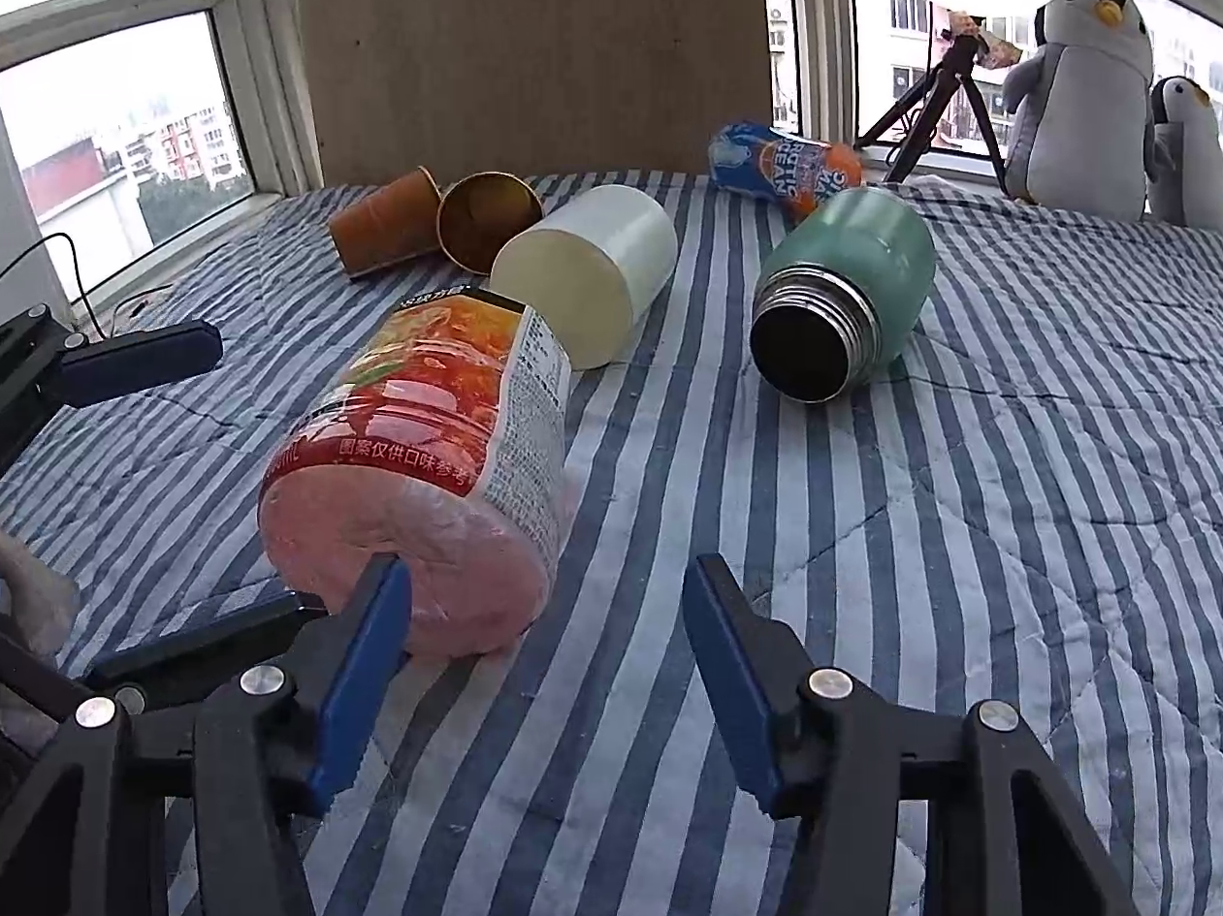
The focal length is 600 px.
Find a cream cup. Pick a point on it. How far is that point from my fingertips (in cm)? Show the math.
Where the fingertips would meet: pixel (549, 574), depth ≈ 12.9 cm
Cream cup: pixel (586, 286), depth ≈ 26.8 cm
Ahead = object depth - fingertip depth = 26.8 - 12.9 = 13.9 cm
Right of the fingertips ≈ 1.8 cm
Down from the fingertips ≈ -9.2 cm
Total distance = √(ahead² + right² + down²) = √(13.9² + 1.8² + (-9.2)²) = 16.8 cm
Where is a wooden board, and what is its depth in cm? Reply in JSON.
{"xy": [532, 0], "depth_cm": 51.7}
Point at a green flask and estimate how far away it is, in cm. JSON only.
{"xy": [843, 291], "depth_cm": 21.2}
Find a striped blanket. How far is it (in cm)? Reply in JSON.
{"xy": [979, 514], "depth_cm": 17.8}
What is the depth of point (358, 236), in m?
0.412
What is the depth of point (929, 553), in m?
0.170
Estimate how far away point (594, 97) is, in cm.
55.3
